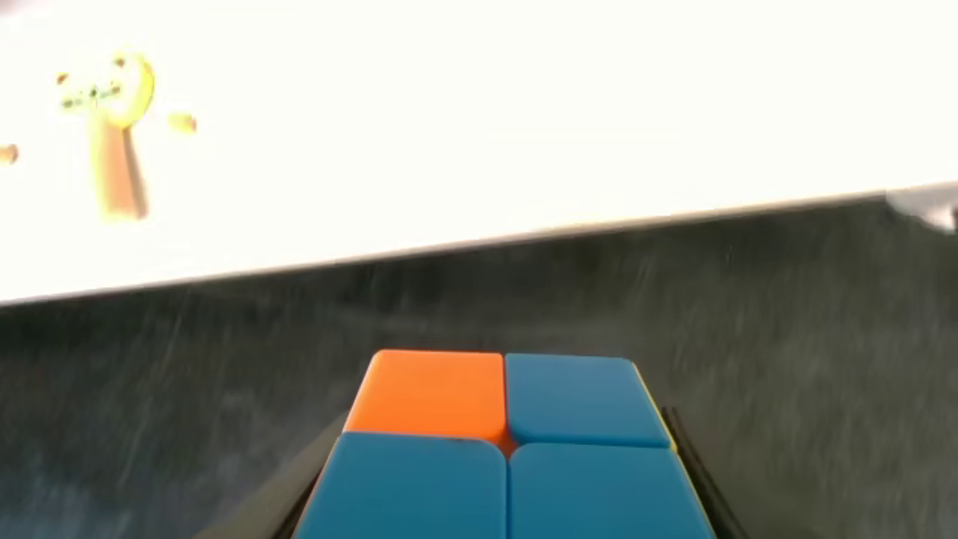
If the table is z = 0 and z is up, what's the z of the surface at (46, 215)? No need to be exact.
0 centimeters
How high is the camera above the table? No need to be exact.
21 centimeters
